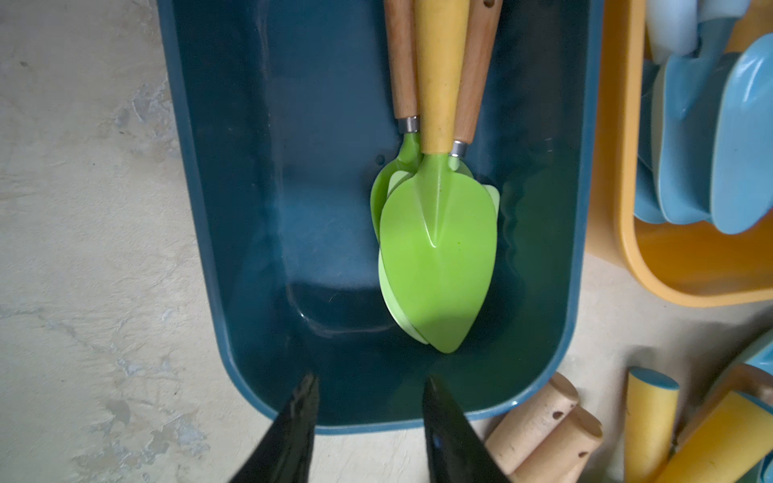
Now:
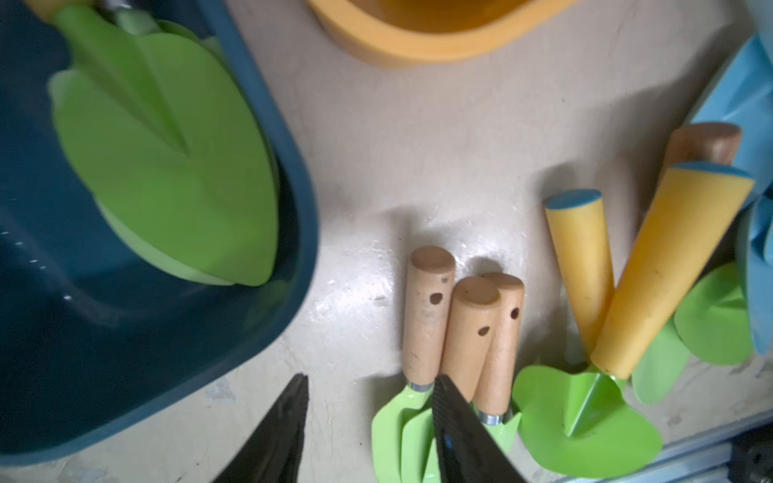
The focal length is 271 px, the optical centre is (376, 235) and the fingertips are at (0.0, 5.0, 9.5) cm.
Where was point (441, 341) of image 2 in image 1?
[536, 446]
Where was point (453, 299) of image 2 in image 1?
[565, 420]
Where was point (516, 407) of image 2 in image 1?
out of view
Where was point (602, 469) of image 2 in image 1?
out of view
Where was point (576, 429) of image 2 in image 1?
out of view
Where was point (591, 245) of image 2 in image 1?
[662, 419]
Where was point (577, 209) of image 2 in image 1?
[659, 388]
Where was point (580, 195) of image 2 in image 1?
[662, 379]
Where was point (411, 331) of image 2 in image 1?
[521, 429]
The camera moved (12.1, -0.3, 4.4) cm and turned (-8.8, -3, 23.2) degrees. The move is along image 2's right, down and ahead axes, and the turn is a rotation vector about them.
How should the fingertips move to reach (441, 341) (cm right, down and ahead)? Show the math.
Match in image 1: (536, 446)
Lens distortion: small
Without the rotation = (536, 446) rotated by (8.8, 3, -23.2) degrees = (601, 317)
Disparity in x = 601 - 441 = 160 px
Pixels from centre = 601 - 376 = 225 px
Depth = (focal length * move right - pixels from centre * move ahead) / disparity = (271 * 12.1 - 225 * 4.4) / 160 = (3279.1 - 990) / 160 = 2289.1 / 160 = 14.3 cm
Right of the camera: about 3.4 cm
Down from the camera: about 5.3 cm
From the fingertips = (right, down, depth) - fingertips = (3.4, 5.3, 14.3) - (0.0, 5.0, 9.5) = (3.4, 0.3, 4.8) cm
If I closed now, would that point be between the fingertips? no
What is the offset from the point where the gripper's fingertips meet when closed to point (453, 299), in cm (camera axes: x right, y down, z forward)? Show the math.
Match in image 1: (565, 420)
Lens distortion: small
Without the rotation = (565, 420) rotated by (8.8, 3, -23.2) degrees = (622, 285)
Disparity in x = 622 - 453 = 169 px
Pixels from centre = 622 - 376 = 246 px
Depth = (focal length * move right - pixels from centre * move ahead) / disparity = (271 * 12.1 - 246 * 4.4) / 169 = (3279.1 - 1082.4) / 169 = 2196.7 / 169 = 13.0 cm
Right of the camera: about 3.7 cm
Down from the camera: about 2.9 cm
From the fingertips = (right, down, depth) - fingertips = (3.7, 2.9, 13.0) - (0.0, 5.0, 9.5) = (3.7, -2.1, 3.5) cm
If I closed now, would that point be between the fingertips? no
